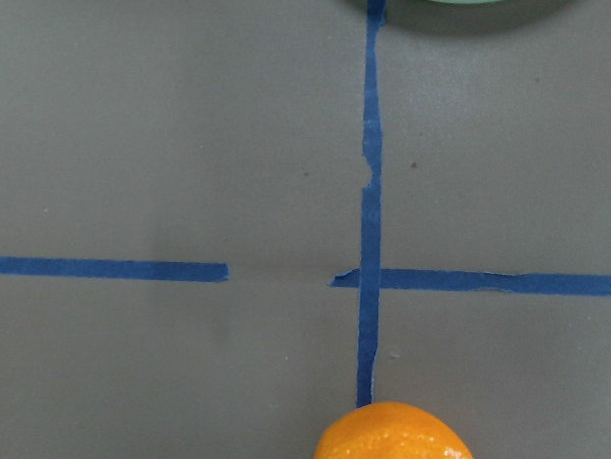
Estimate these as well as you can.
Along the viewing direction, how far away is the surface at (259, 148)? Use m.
Roughly 0.245 m.
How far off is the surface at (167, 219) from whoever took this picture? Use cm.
Somewhere near 24.7 cm.
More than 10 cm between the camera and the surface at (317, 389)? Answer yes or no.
yes
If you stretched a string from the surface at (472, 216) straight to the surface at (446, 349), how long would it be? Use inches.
I get 2.6 in.
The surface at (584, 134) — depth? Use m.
About 0.227 m.
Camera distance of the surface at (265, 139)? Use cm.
24.6 cm or so.
